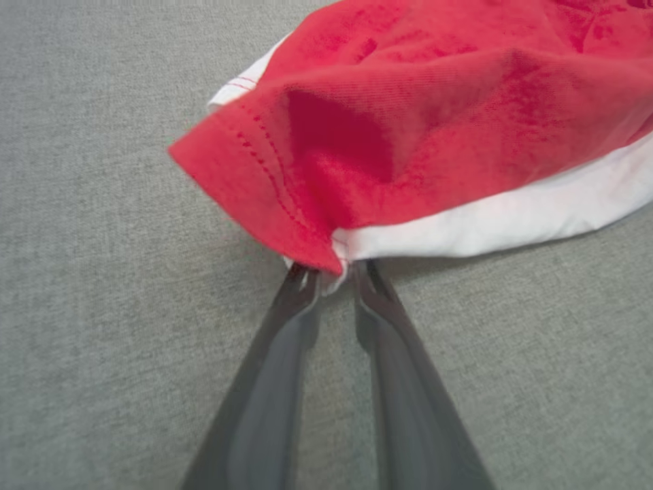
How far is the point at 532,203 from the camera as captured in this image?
12.5 cm

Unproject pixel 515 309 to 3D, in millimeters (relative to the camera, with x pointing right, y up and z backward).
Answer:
(67, -23, -117)

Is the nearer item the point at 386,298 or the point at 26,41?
the point at 386,298

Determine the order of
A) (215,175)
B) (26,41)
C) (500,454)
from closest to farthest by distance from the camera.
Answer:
(215,175) < (500,454) < (26,41)

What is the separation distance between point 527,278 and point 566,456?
58 mm

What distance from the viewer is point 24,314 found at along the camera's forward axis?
0.09m

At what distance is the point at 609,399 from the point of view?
0.11 meters

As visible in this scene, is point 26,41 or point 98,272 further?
point 26,41

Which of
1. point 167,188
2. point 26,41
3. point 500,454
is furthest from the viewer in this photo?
point 26,41

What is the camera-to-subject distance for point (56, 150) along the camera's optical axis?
0.407 ft

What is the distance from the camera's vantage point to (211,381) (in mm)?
94

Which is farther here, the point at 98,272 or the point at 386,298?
the point at 98,272

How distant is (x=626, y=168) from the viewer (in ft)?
0.45

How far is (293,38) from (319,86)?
3.70 inches

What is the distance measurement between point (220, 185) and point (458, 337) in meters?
0.09

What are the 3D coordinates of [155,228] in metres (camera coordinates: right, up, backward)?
(-0.059, 0.006, -0.113)

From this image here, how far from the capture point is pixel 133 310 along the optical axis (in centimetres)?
9.9

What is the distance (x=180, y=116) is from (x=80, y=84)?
0.05 m

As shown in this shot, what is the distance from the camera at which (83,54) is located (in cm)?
15.8

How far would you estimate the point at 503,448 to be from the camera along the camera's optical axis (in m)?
0.10

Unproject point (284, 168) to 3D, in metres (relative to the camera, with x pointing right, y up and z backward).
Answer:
(-0.011, 0.020, -0.084)

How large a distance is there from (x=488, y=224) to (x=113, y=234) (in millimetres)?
129

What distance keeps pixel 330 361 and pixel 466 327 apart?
0.05m
